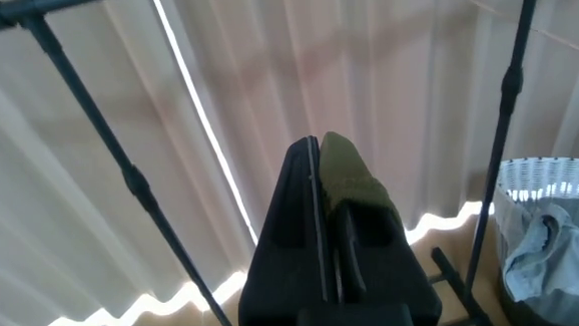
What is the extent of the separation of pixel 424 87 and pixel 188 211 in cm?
79.9

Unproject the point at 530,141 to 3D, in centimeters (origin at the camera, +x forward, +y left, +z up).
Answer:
(112.7, -85.0, 7.4)

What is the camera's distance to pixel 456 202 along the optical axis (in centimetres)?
123.8

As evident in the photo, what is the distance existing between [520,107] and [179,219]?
114.5 cm

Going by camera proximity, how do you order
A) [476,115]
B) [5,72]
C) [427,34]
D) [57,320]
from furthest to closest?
[57,320], [476,115], [427,34], [5,72]

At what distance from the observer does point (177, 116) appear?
831 mm

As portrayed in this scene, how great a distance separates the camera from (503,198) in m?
0.826

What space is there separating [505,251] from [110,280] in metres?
1.294

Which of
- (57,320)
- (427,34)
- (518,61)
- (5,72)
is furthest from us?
(57,320)

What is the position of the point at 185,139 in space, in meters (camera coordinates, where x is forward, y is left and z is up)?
(0.883, 0.280, 0.063)

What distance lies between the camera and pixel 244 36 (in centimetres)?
74.5

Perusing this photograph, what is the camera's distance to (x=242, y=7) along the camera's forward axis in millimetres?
705

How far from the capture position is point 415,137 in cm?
101.0

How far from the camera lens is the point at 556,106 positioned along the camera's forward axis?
3.459 ft

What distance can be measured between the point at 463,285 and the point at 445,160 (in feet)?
1.383

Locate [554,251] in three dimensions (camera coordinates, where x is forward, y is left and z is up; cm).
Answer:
(66.8, -55.5, -18.5)

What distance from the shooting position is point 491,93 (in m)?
0.976

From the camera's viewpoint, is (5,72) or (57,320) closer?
(5,72)

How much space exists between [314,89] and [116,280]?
984 millimetres

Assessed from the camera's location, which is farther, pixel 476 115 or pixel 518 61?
pixel 476 115

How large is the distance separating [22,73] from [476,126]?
48.40 inches

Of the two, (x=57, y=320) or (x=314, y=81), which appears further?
(x=57, y=320)

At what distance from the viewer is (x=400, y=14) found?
0.786 metres
